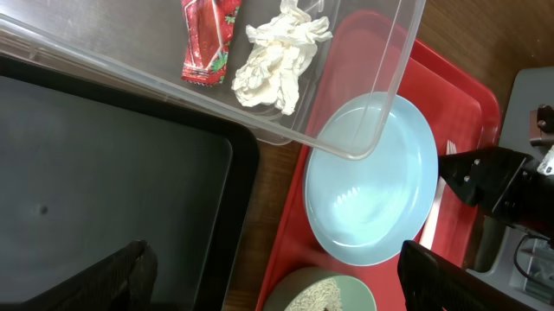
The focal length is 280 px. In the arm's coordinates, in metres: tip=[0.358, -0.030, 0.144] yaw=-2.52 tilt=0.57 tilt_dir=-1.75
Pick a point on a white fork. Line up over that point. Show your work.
White fork: at (428, 234)
Going straight down, the gripper lands at: (198, 182)
Gap right in the picture: about 0.289 m
Gap up in the picture: about -0.084 m
Picture right, in the arm's axes = (cos(yaw), sin(yaw)) = (cos(-2.52), sin(-2.52)) = (-0.813, -0.582)
Picture up, in the arm's axes = (-sin(yaw), cos(yaw)) = (0.582, -0.813)
Move = gap right * picture right + gap up * picture up = 0.289 * (-0.813, -0.582) + (-0.084) * (0.582, -0.813) = (-0.284, -0.100) m
Goal = tip + move = (0.358, -0.030) + (-0.284, -0.100) = (0.074, -0.130) m
Length of the move = sqrt((-0.284)^2 + (-0.100)^2) = 0.301 m
Lined up before moving (within 0.02 m)? 0.301 >= 0.02, so no
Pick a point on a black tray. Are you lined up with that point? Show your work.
Black tray: at (127, 168)
Going straight down, the gripper lands at: (198, 182)
Gap right in the picture: about -0.053 m
Gap up in the picture: about 0.014 m
Picture right, in the arm's axes = (cos(yaw), sin(yaw)) = (cos(-2.52), sin(-2.52)) = (-0.813, -0.582)
Picture up, in the arm's axes = (-sin(yaw), cos(yaw)) = (0.582, -0.813)
Move = gap right * picture right + gap up * picture up = -0.053 * (-0.813, -0.582) + 0.014 * (0.582, -0.813) = (0.051, 0.019) m
Goal = tip + move = (0.358, -0.030) + (0.051, 0.019) = (0.409, -0.011) m
Length of the move = sqrt(0.051^2 + 0.019^2) = 0.054 m
Lined up (within 0.02 m)? 0.054 >= 0.02, so no
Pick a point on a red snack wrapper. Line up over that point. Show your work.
Red snack wrapper: at (210, 14)
Going straight down, the gripper lands at: (198, 182)
Gap right in the picture: about 0.005 m
Gap up in the picture: about 0.131 m
Picture right, in the arm's axes = (cos(yaw), sin(yaw)) = (cos(-2.52), sin(-2.52)) = (-0.813, -0.582)
Picture up, in the arm's axes = (-sin(yaw), cos(yaw)) = (0.582, -0.813)
Move = gap right * picture right + gap up * picture up = 0.005 * (-0.813, -0.582) + 0.131 * (0.582, -0.813) = (0.072, -0.109) m
Goal = tip + move = (0.358, -0.030) + (0.072, -0.109) = (0.430, -0.139) m
Length of the move = sqrt(0.072^2 + (-0.109)^2) = 0.131 m
Lined up before moving (within 0.02 m)? 0.131 >= 0.02, so no
